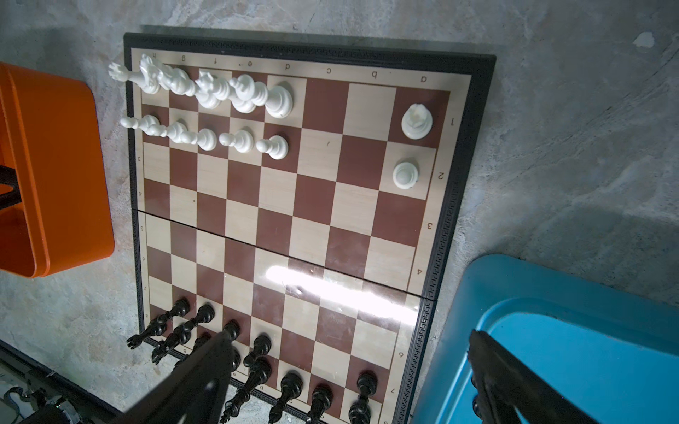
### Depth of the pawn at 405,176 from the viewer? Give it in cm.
14.8 cm from the camera.

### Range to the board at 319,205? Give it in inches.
It's 6.9 in away.

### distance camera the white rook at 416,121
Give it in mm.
Approximately 140 mm.

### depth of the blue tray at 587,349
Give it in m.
It's 0.153 m away.

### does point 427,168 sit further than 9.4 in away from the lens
no

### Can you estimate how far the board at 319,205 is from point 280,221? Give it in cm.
It's about 3.6 cm.

